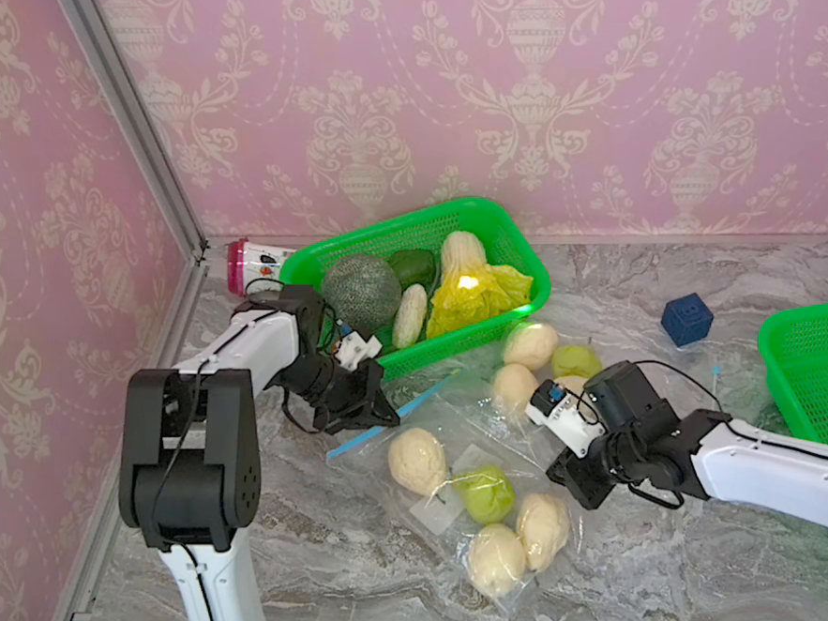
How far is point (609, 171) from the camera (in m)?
1.142
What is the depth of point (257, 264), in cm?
110.0
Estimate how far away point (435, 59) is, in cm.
98.7
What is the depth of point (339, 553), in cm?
88.5
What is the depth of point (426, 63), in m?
0.995
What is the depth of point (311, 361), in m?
0.829
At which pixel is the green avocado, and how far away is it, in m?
(421, 266), 1.116 m
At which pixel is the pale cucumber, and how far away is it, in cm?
(411, 314), 107.2 cm
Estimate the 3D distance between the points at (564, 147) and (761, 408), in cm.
49.6
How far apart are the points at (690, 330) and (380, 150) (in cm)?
56.1
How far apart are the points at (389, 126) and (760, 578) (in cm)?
81.4
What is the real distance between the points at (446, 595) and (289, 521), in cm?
23.0
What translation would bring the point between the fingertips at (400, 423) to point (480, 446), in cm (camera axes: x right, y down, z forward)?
10.8, 2.8, -1.7
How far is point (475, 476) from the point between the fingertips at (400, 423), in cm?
13.8
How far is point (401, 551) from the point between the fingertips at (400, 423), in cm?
16.3
